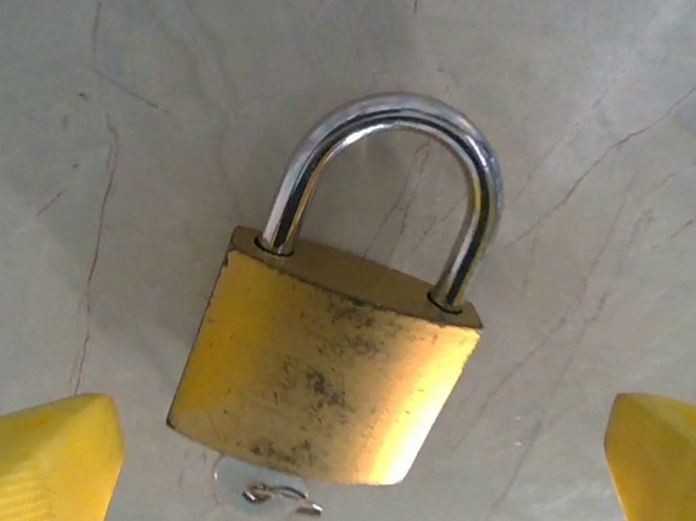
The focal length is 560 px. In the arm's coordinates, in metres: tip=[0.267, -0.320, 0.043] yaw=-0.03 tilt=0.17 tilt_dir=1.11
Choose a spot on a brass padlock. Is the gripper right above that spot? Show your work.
Brass padlock: at (328, 355)
Going straight down, the gripper lands at: (362, 412)
Offset right in the picture ≈ -0.005 m
Offset up in the picture ≈ 0.012 m
Picture right, in the arm's axes = (cos(yaw), sin(yaw)) = (cos(-0.03), sin(-0.03)) = (1.000, -0.030)
Picture up, in the arm's axes = (-sin(yaw), cos(yaw)) = (0.030, 1.000)
Move = offset right × picture right + offset up × picture up = -0.005 × (1.000, -0.030) + 0.012 × (0.030, 1.000) = (-0.005, 0.012) m
Goal = tip + move = (0.267, -0.320) + (-0.005, 0.012) = (0.262, -0.308) m
Distance to move = √((-0.005)² + 0.012²) = 0.013 m
Lined up (within 0.02 m)? 0.013 < 0.02, so yes
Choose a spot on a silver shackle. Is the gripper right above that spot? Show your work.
Silver shackle: at (365, 116)
Going straight down, the gripper lands at: (362, 412)
Offset right in the picture ≈ 0.002 m
Offset up in the picture ≈ 0.049 m
Picture right, in the arm's axes = (cos(yaw), sin(yaw)) = (cos(-0.03), sin(-0.03)) = (1.000, -0.030)
Picture up, in the arm's axes = (-sin(yaw), cos(yaw)) = (0.030, 1.000)
Move = offset right × picture right + offset up × picture up = 0.002 × (1.000, -0.030) + 0.049 × (0.030, 1.000) = (0.003, 0.049) m
Goal = tip + move = (0.267, -0.320) + (0.003, 0.049) = (0.270, -0.271) m
Distance to move = √(0.003² + 0.049²) = 0.049 m
Lined up (within 0.02 m)? 0.049 ≥ 0.02, so no
